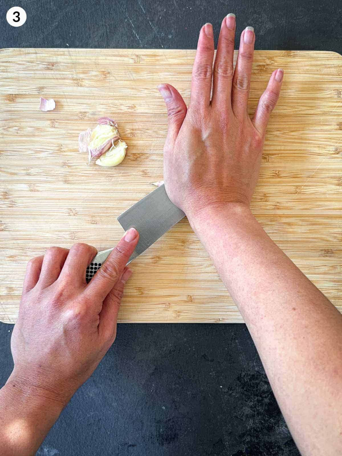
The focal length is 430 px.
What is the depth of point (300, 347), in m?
0.253
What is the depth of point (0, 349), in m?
0.401
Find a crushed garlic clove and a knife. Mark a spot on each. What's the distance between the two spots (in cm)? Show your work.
Crushed garlic clove: at (102, 139), depth: about 37.4 cm
Knife: at (145, 223), depth: about 37.3 cm
Offset across the image: about 8.2 cm
Depth offset = 37.4 - 37.3 = 0.1 cm
Total distance = sqrt(offset across the image^2 + depth offset^2) = sqrt(8.2^2 + 0.1^2) = 8.2 cm
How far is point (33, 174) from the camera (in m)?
0.384
